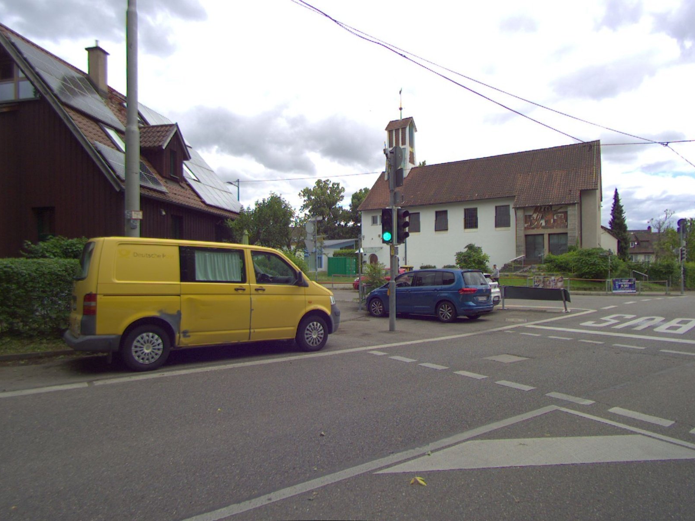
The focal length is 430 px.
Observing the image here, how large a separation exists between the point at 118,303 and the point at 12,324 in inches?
125

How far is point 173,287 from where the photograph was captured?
6.47m

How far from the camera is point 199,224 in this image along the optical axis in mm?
17885

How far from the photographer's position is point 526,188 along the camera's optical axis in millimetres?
43649

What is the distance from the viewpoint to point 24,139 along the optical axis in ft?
44.3

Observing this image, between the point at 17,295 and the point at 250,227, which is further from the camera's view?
the point at 250,227

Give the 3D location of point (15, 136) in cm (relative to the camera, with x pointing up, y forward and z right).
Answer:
(393, 1364, -1094)

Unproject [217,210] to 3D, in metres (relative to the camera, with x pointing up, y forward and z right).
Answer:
(2.15, 18.86, -5.83)

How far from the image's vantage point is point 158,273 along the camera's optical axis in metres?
6.40

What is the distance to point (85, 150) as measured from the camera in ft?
42.4

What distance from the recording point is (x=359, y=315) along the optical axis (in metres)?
14.2

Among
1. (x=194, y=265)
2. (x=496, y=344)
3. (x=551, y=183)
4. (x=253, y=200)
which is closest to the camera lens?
(x=194, y=265)

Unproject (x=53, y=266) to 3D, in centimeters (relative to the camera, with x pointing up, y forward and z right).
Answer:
(-11, 763, -541)

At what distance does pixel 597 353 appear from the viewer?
7.76m

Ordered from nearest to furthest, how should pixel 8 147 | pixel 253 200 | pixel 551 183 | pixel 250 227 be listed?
pixel 8 147 → pixel 250 227 → pixel 253 200 → pixel 551 183

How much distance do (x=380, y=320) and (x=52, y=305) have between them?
27.1 ft

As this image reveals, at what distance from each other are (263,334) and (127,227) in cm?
491

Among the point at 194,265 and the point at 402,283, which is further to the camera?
the point at 402,283

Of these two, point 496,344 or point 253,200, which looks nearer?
point 496,344

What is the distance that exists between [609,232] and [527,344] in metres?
68.5

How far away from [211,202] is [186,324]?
12975 millimetres

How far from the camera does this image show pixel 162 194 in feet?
48.1

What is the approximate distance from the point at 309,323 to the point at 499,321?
21.8 ft
